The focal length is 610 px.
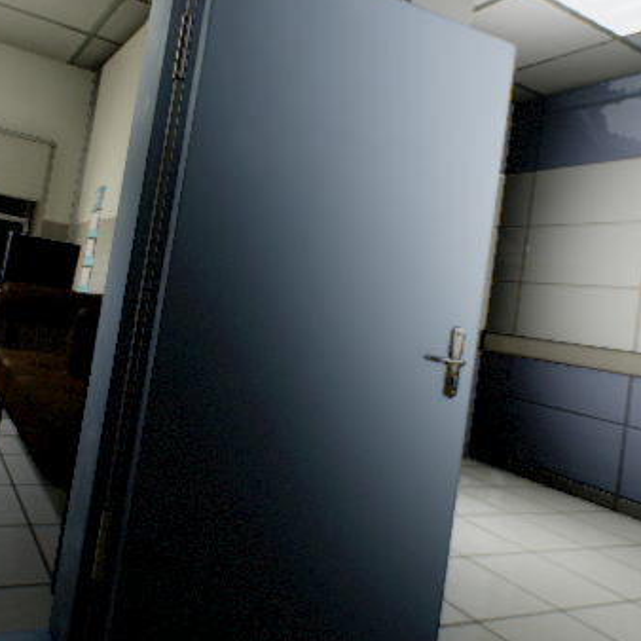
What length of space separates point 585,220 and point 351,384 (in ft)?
13.3

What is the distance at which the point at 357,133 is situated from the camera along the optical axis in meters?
1.82

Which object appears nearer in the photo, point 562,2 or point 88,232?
point 562,2

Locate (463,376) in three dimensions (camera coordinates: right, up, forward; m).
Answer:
(0.44, -0.17, 2.10)

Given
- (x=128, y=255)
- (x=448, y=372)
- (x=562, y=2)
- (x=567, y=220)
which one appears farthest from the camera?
(x=567, y=220)

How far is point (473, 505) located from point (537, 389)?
158 cm

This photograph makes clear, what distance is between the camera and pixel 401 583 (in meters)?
2.04

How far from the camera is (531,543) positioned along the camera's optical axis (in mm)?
3706

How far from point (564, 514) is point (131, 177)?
3.90m

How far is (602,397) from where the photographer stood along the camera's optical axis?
5050 millimetres

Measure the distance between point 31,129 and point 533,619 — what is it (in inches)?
230

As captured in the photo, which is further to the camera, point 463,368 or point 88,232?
point 88,232

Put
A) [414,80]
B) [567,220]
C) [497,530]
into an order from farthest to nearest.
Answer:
[567,220] > [497,530] > [414,80]

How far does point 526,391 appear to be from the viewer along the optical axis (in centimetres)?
555

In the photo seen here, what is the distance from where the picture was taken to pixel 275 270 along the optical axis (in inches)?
67.6

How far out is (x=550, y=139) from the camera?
18.3 feet

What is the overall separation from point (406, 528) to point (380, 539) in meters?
0.10

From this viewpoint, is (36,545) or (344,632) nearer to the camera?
(344,632)

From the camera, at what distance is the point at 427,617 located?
2.10 metres

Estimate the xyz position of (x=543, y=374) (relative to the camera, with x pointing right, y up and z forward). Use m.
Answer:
(1.76, -0.40, 5.44)

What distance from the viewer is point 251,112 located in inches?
64.4

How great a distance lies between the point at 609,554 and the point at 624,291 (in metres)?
2.03

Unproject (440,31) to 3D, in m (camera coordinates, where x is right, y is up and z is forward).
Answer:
(0.37, 0.93, 1.94)
